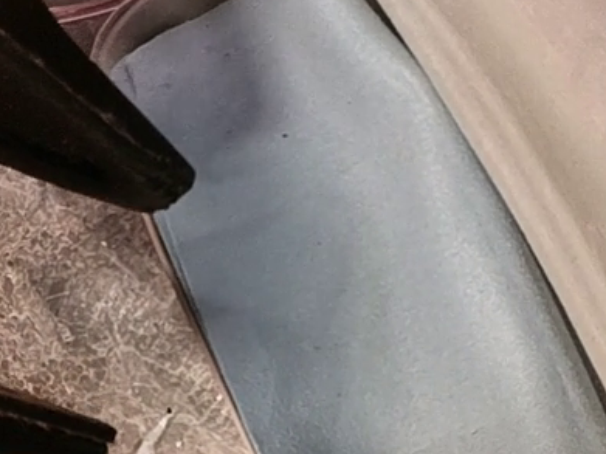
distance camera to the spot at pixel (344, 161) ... 11 cm.
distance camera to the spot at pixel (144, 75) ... 12 cm.
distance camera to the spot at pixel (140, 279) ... 13 cm.
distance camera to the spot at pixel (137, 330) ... 12 cm.
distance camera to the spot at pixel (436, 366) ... 10 cm.
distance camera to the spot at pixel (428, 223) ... 10 cm.
